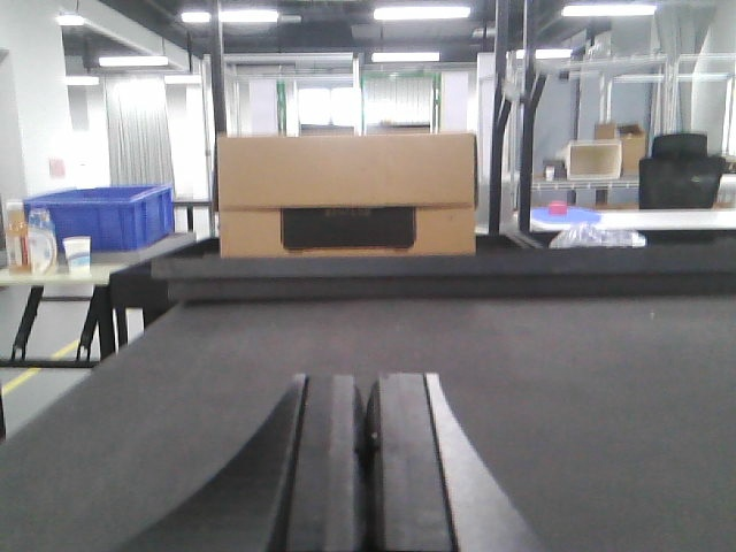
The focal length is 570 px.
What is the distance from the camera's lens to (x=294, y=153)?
3.158ft

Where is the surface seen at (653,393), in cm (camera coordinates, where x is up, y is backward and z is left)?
(-14.9, -59.4, -31.0)

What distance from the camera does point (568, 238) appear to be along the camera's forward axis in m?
1.643

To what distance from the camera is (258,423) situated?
1.786 feet

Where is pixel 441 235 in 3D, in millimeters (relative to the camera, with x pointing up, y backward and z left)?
(26, -974, -148)

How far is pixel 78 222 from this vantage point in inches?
58.71

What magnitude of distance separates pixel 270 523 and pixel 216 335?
76.5cm

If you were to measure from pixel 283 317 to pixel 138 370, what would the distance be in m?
0.242

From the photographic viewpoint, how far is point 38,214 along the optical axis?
1385mm

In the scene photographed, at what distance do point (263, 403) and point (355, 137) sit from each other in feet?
1.835

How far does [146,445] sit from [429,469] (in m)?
0.493

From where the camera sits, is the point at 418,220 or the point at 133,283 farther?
the point at 133,283

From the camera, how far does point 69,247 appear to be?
1398 millimetres

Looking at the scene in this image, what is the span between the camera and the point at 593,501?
1.361ft

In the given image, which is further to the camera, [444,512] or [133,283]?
[133,283]

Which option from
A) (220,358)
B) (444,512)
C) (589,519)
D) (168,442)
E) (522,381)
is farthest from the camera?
(220,358)

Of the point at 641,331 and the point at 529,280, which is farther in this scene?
the point at 529,280

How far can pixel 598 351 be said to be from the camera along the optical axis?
71.6 cm

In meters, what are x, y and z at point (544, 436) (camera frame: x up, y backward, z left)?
(-0.166, -0.509, -0.169)

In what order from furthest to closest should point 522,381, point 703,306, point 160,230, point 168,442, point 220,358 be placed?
point 160,230 > point 703,306 > point 220,358 > point 522,381 > point 168,442

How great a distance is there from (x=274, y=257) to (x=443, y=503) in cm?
90.5

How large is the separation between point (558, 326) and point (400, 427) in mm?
780

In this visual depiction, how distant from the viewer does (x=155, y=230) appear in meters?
1.698
